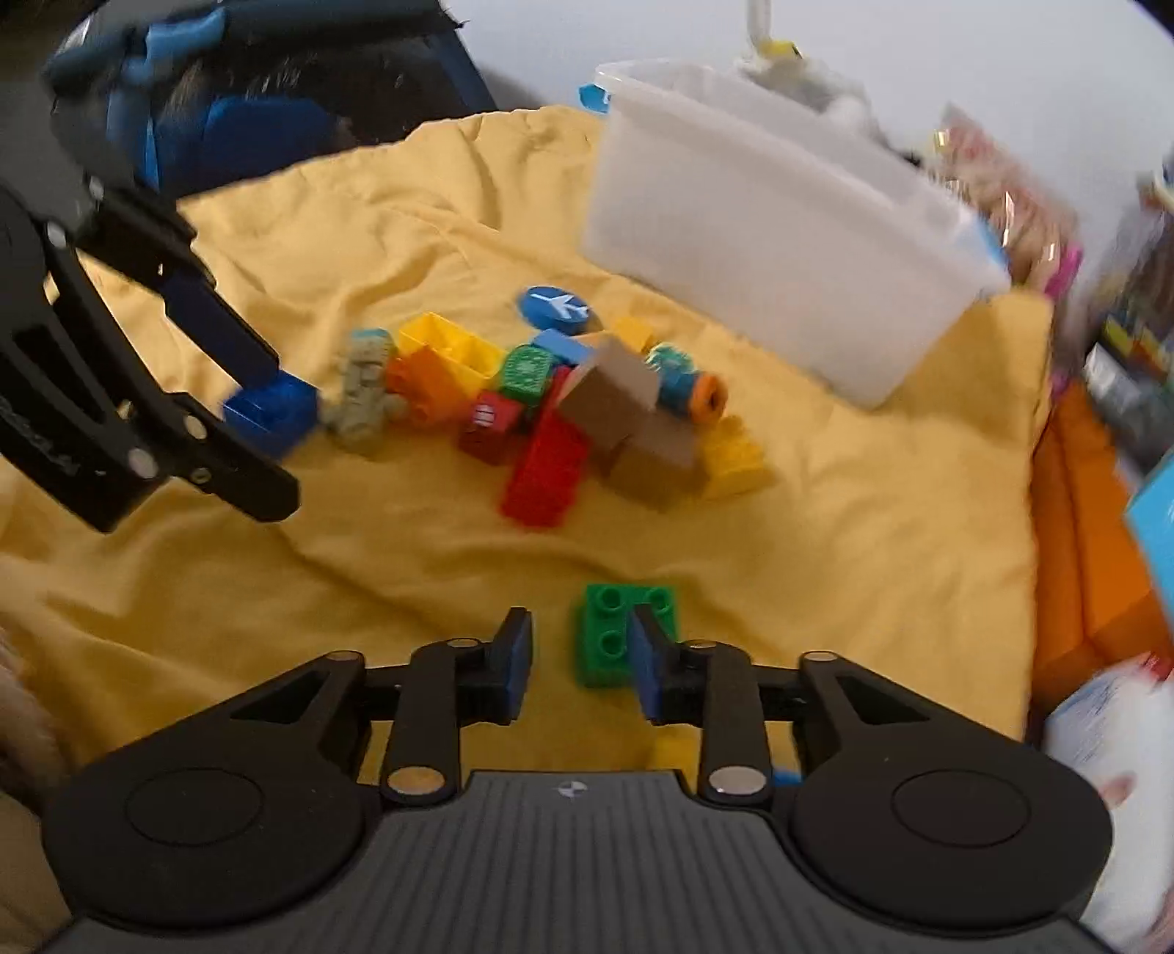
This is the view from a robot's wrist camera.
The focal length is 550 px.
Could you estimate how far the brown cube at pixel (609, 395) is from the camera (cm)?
20.4 cm.
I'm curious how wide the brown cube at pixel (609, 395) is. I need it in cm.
3.2 cm.
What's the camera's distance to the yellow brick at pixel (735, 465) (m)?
0.234 m.
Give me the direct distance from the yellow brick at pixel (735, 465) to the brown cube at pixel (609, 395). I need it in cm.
6.9 cm.
